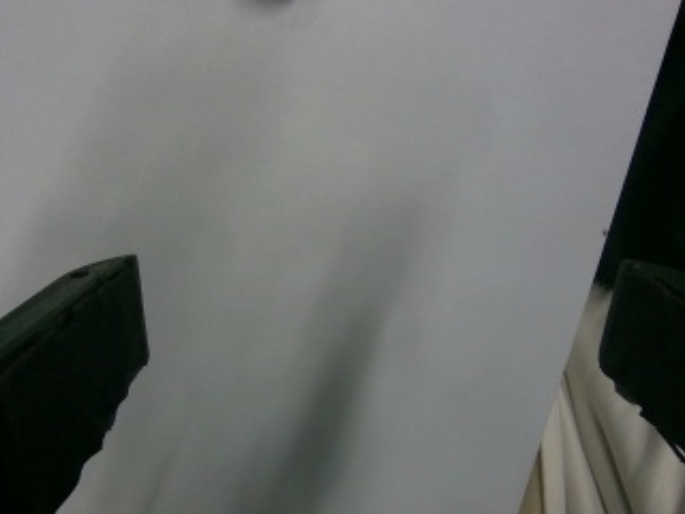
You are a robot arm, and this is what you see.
Please compute the straight-line distance between point (144, 52) and point (1, 159). Report lengths in meters. Digits only. Answer: 0.067
Tell me how far into the scene point (144, 52) sits, measured from the camera. Report lengths in meters. Digits only. Answer: 0.179
At what distance from the camera does point (101, 208) appear in meters? Digits only. Answer: 0.170
What is the distance between the camera and point (178, 228) in meters? Digits only. Answer: 0.173
